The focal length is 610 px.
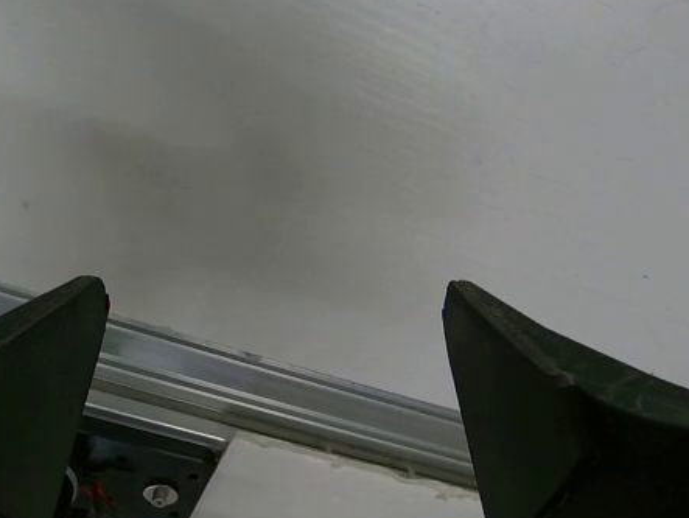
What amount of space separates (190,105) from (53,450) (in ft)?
0.465

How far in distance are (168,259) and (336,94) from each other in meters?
0.104

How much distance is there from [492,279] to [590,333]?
0.062 metres

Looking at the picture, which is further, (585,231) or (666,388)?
(585,231)

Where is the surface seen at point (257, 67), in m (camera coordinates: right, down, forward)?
(-0.032, -0.069, 0.216)

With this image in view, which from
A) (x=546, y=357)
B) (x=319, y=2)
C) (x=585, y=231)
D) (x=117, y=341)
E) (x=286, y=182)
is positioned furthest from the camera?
(x=117, y=341)

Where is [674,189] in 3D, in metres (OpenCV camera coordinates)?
(0.134, -0.029, 0.258)

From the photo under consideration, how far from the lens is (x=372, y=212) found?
255 millimetres

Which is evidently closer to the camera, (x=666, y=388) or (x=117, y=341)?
(x=666, y=388)

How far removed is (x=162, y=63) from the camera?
0.698ft

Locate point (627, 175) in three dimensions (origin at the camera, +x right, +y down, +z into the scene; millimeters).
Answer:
(113, -34, 253)

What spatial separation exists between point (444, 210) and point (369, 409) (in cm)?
12.7

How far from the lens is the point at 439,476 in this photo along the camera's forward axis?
1.216 feet

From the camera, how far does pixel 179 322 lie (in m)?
0.285

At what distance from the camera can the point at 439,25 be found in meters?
0.212

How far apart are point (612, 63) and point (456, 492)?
10.06 inches

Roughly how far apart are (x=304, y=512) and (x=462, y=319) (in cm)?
27.7

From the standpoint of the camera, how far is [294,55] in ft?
0.704

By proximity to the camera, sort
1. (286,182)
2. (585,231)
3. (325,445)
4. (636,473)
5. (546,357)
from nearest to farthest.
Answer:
1. (636,473)
2. (546,357)
3. (286,182)
4. (585,231)
5. (325,445)

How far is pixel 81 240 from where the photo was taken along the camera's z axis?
0.255 metres

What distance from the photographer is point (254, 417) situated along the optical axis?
33.3 centimetres

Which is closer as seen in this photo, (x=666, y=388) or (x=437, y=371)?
(x=666, y=388)

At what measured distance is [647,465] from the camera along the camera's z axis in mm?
67
